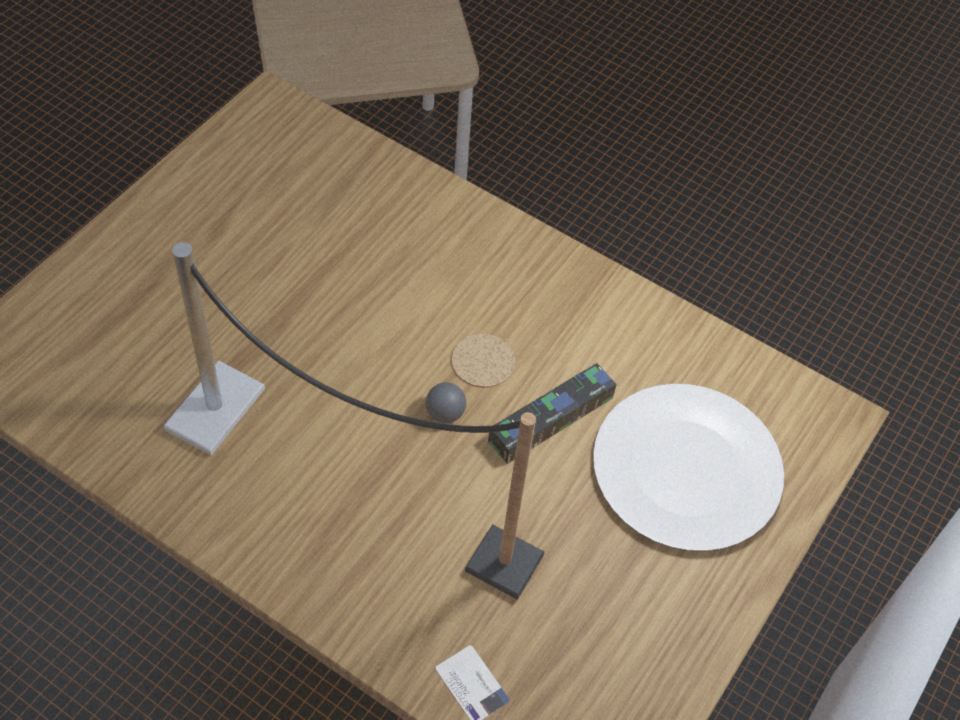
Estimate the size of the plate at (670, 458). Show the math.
Real span ≈ 25.8 cm
Endpoints: (603, 424), (774, 510)
Span in the image = √((774 − 603)² + (510 − 424)²) = 191 px
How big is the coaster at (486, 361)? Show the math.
Real span ≈ 8.9 cm
Endpoints: (452, 361), (514, 361)
Span in the image = 514 − 452 = 62 px
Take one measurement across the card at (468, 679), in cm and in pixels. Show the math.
Real span ≈ 8.3 cm
Endpoints: (453, 656), (491, 712)
Span in the image = √((491 − 453)² + (712 − 656)²) = 68 px
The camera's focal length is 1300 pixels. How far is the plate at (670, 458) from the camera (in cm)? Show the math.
Depth = focal length × real span / span in the image = 1300 × 25.8 / 191 = 175.6 cm
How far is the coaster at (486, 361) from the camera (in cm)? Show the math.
Depth = focal length × real span / span in the image = 1300 × 8.9 / 62 = 186.6 cm
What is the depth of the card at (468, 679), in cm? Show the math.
Depth = focal length × real span / span in the image = 1300 × 8.3 / 68 = 158.7 cm
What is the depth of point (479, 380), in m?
1.840
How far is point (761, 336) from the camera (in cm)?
292.0
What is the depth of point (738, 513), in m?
1.735
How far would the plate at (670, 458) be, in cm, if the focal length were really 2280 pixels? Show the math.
Depth = focal length × real span / span in the image = 2280 × 25.8 / 191 = 308.0 cm
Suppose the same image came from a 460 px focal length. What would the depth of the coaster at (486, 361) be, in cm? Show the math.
Depth = focal length × real span / span in the image = 460 × 8.9 / 62 = 66.0 cm
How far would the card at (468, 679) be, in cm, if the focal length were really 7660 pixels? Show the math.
Depth = focal length × real span / span in the image = 7660 × 8.3 / 68 = 935.0 cm
